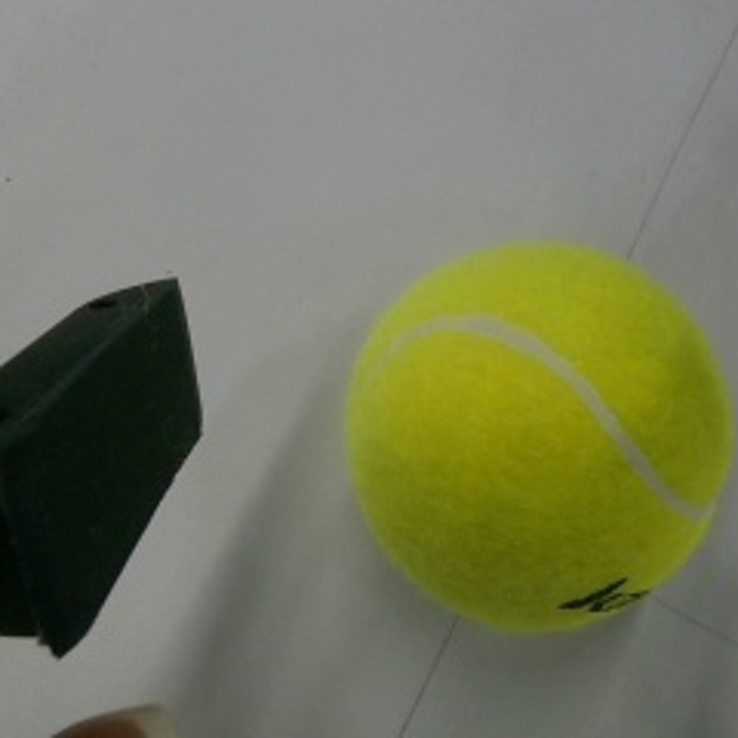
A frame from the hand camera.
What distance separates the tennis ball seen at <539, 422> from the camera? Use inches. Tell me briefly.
The camera sees the tennis ball seen at <539, 422> at a depth of 3.5in.

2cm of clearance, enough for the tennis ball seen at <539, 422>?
Nope.

